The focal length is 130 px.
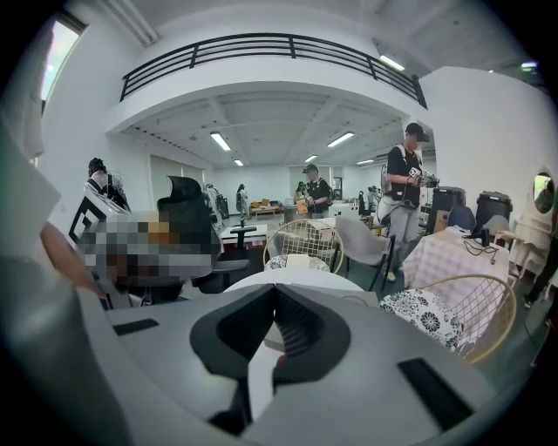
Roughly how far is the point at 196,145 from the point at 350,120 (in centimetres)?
428.9

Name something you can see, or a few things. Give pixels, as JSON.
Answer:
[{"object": "table", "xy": [296, 281]}]

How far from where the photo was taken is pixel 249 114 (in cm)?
224.4

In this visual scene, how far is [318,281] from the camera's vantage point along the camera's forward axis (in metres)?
0.431

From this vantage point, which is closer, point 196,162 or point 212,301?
point 212,301

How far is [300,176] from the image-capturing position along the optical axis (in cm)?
531.1

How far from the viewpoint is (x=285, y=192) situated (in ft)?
17.652

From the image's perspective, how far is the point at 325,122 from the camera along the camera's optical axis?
264.0cm

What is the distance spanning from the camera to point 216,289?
724 mm

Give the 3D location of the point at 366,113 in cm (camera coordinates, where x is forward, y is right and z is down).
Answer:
(203.1, 190.7, -228.0)

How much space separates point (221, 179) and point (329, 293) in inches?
228.09

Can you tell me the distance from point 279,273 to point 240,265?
23.0cm

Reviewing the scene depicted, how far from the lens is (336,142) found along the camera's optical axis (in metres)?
3.117

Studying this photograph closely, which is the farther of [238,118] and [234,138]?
[234,138]

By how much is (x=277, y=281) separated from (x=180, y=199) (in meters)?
0.781

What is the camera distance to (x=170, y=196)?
636 mm

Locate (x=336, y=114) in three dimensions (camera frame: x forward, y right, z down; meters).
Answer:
(2.260, 1.269, -2.287)
